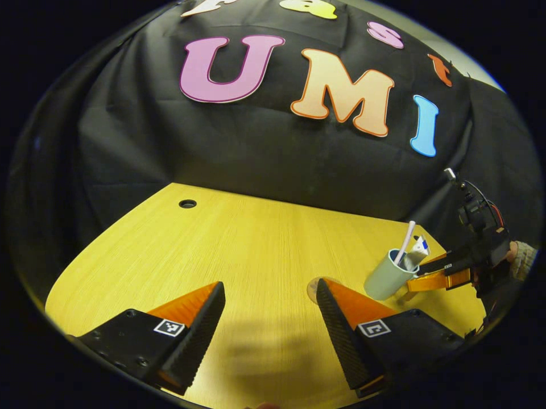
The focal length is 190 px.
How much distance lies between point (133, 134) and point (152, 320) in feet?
2.253

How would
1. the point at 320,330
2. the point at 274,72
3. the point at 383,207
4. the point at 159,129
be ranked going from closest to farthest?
the point at 320,330
the point at 274,72
the point at 159,129
the point at 383,207

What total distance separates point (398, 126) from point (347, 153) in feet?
0.811

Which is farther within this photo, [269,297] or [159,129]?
[159,129]

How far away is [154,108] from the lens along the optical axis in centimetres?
43.3

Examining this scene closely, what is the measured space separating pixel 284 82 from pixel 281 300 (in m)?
0.608

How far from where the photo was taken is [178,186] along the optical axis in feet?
1.946

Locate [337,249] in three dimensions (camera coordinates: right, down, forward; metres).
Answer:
(0.162, 0.129, 0.424)

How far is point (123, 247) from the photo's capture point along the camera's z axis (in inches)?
10.81

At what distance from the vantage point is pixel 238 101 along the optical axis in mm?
447

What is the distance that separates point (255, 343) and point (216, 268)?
6.68 inches

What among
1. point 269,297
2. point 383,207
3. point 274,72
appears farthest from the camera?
point 383,207

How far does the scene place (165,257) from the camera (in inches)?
11.52

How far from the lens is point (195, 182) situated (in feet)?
1.928

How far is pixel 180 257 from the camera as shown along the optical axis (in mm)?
305

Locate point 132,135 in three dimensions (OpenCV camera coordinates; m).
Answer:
(-0.503, -0.284, 0.460)

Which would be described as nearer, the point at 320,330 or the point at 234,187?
the point at 320,330

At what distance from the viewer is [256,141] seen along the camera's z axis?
0.518 meters

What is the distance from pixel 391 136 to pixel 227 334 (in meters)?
0.740

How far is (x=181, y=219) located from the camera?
1.375ft

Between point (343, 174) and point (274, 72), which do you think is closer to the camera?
point (274, 72)

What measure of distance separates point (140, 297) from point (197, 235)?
208 millimetres

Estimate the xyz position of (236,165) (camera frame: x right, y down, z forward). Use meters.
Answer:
(-0.117, -0.141, 0.559)
